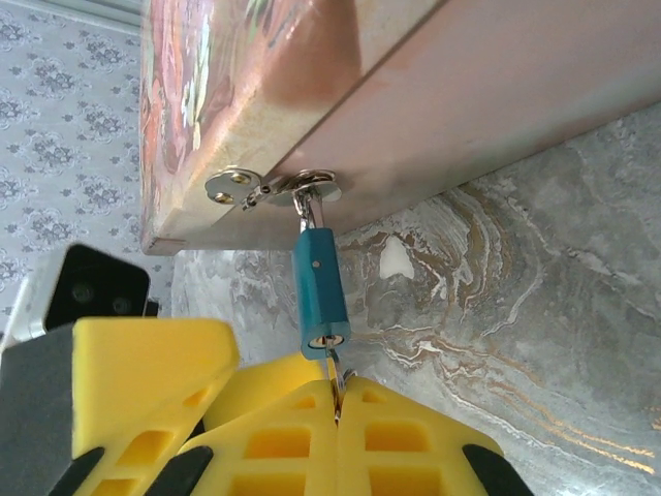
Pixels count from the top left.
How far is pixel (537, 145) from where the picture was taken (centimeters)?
10.7 centimeters
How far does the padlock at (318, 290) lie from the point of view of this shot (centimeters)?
8.6 centimeters
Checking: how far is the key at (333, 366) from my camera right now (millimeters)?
89 millimeters
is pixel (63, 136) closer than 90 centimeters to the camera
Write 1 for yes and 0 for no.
1
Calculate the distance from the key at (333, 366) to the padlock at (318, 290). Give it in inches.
0.7 inches
